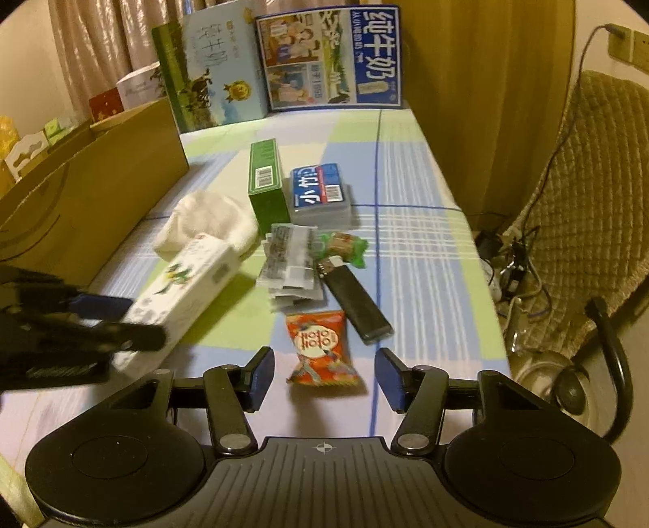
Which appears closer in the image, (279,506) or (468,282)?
(279,506)

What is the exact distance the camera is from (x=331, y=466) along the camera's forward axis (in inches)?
2.01

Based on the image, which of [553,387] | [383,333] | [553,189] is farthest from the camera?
[553,189]

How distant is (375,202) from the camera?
1.036 feet

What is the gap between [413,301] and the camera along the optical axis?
0.223m

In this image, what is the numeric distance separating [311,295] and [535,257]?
713 mm

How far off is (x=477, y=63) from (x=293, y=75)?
422 mm

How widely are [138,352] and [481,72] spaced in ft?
2.624

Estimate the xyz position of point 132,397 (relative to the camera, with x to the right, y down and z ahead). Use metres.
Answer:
(-0.054, 0.033, 0.069)

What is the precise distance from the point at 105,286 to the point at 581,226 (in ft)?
2.704

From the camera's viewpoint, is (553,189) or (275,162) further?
(553,189)

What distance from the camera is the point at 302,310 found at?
0.228 metres

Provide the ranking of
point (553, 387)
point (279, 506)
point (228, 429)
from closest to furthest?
1. point (279, 506)
2. point (228, 429)
3. point (553, 387)

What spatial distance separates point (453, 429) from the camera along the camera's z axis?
0.145 metres

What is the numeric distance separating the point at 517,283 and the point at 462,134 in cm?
38.9

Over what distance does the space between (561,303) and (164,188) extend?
2.673 ft

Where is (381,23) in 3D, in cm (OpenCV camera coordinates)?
(10.7, -47.2, 40.1)

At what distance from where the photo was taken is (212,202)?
10.81 inches

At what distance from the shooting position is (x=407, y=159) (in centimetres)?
37.6

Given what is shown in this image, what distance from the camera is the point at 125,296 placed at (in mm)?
259

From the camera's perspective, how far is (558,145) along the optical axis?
1.672ft

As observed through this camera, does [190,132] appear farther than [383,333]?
Yes

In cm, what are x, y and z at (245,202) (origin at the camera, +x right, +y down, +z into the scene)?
(-9.1, -9.3, 34.2)
